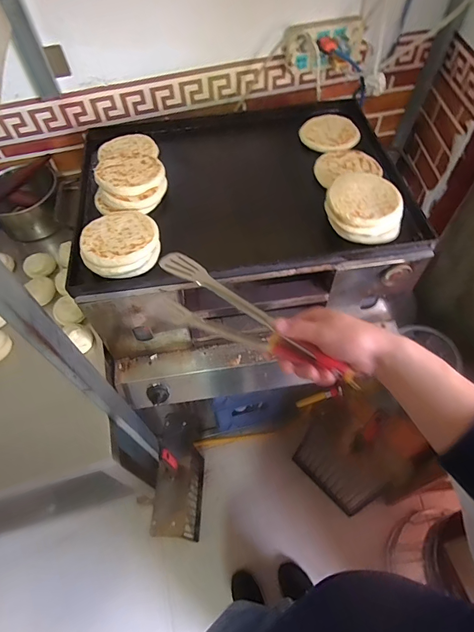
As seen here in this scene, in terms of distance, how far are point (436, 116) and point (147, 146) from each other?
0.846 m

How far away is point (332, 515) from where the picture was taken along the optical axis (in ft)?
4.699

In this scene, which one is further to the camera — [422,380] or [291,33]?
[291,33]

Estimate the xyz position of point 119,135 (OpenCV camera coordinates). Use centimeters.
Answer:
(-28.5, -43.8, 92.1)

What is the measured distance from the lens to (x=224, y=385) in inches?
52.94

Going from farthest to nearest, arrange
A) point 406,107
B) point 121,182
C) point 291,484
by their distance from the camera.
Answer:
1. point 291,484
2. point 406,107
3. point 121,182

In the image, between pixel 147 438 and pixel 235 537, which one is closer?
pixel 147 438

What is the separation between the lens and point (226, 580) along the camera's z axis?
135.7 centimetres

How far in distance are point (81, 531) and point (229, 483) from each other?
560 millimetres

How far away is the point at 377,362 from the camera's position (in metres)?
0.442

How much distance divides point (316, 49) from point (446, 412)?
35.37 inches

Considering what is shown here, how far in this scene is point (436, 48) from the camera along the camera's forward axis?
1058 mm

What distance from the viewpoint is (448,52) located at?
1.024 meters

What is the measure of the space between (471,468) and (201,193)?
72.5 centimetres

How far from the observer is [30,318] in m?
0.462

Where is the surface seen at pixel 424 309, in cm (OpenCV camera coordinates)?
(63.2, -2.1, 128.0)

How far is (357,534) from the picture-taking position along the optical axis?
1380mm

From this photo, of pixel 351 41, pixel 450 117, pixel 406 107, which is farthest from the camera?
pixel 406 107

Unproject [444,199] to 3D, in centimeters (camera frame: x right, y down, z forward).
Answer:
(62.3, -34.8, 114.1)

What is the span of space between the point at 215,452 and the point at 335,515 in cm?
51.3

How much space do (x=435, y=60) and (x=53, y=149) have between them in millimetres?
1084

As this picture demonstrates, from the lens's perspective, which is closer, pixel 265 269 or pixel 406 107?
pixel 265 269

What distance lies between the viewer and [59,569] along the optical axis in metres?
1.329
